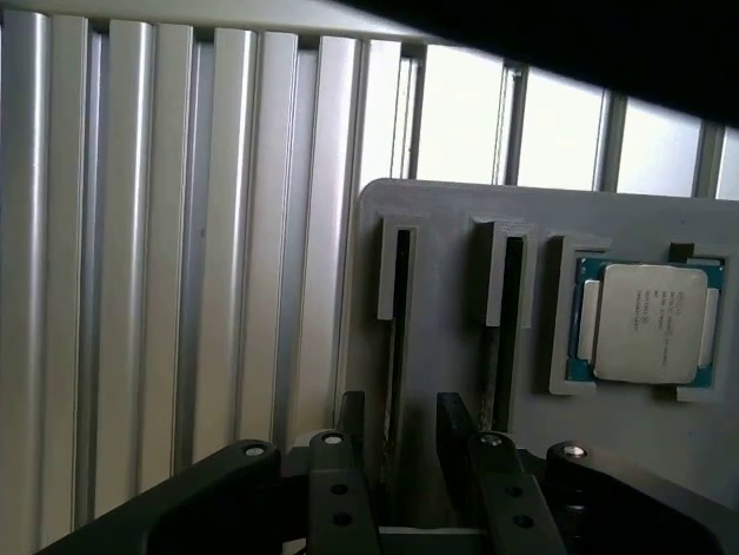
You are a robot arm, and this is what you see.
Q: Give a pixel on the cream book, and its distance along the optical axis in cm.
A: I can't find the cream book in this picture.
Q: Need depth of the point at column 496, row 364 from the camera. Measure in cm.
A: approximately 16.7 cm
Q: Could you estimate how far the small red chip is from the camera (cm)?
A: I can't answer that: there isn't a small red chip in the photo.
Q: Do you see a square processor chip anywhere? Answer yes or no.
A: yes
